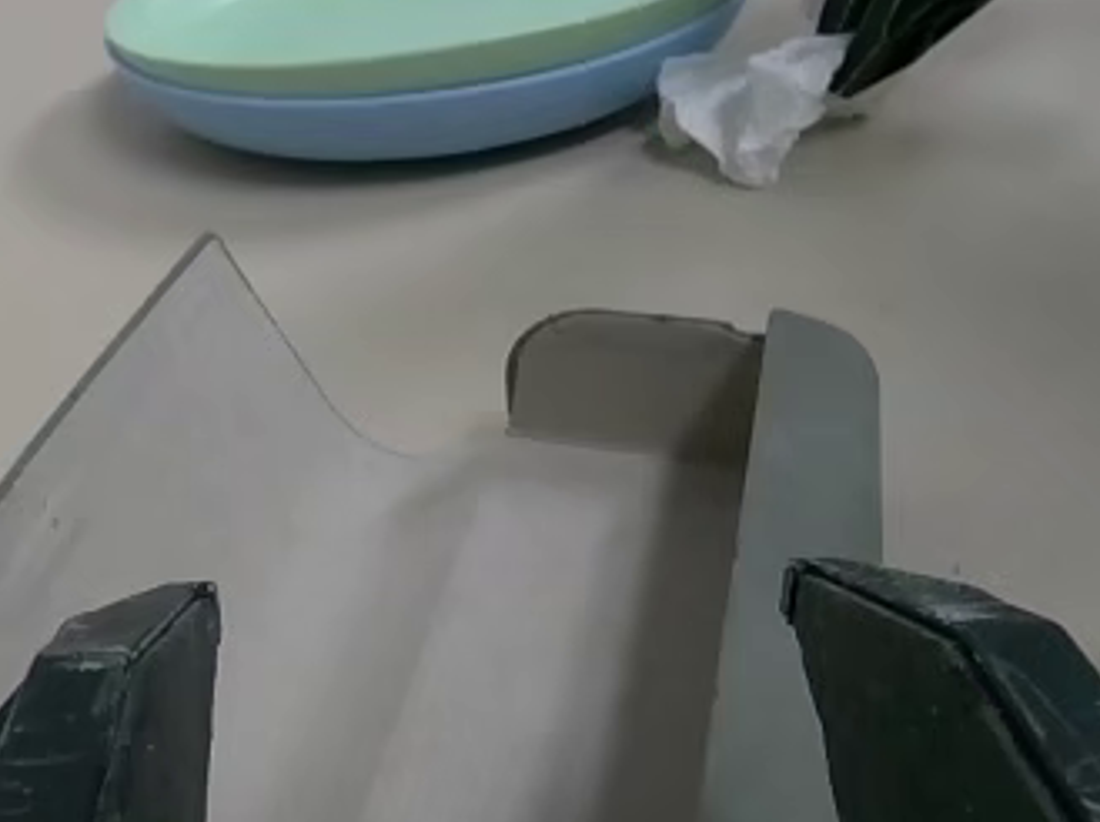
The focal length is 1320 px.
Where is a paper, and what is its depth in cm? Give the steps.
Position in the image: (747, 111)
Edges: (663, 111), (827, 111)
Size in the image = 827 - 663 = 164 px
Real size ≈ 3.8 cm
Distance from the camera = focal length * real size / size in the image = 1320 * 3.8 / 164 = 30.6 cm
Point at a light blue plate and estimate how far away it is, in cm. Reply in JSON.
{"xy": [509, 111], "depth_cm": 33.2}
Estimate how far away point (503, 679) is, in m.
0.188
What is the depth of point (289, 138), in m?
0.345
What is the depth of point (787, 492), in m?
0.172
